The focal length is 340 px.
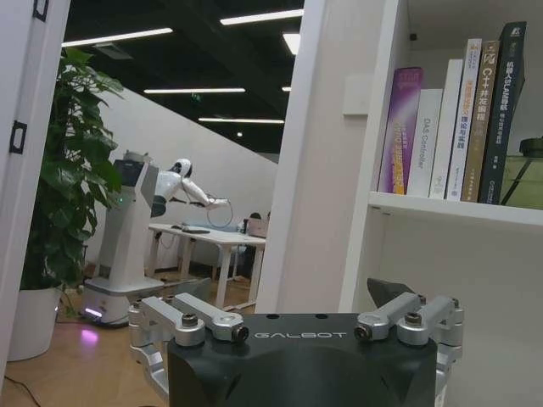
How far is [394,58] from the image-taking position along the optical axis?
19.87 inches

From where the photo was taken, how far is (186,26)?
14.657 feet

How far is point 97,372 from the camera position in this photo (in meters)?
1.855

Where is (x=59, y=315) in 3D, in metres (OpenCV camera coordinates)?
(-1.602, 0.820, 2.532)

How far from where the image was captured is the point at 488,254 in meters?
0.598

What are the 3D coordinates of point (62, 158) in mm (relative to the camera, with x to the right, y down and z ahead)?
(-1216, -287, 1947)

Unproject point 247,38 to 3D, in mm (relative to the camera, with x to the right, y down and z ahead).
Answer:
(-361, -2587, 5113)

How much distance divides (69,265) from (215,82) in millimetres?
5174

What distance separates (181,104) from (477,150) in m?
7.156

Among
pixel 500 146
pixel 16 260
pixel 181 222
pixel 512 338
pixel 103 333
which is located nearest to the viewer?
pixel 500 146

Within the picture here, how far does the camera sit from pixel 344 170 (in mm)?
727

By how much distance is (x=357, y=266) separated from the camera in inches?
18.16

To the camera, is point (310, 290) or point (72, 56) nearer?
point (310, 290)

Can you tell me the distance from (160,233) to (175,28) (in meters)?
2.949

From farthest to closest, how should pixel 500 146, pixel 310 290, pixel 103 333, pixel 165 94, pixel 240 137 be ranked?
pixel 165 94
pixel 240 137
pixel 103 333
pixel 310 290
pixel 500 146

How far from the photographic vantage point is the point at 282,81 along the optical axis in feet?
19.769

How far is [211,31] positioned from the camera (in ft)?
14.728

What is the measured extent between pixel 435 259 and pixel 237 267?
13.204 feet

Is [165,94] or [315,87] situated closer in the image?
[315,87]

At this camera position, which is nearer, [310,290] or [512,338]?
[512,338]

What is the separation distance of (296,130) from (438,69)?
310 mm

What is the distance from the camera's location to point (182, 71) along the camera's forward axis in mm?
6611

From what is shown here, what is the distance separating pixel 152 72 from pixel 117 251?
16.035 ft
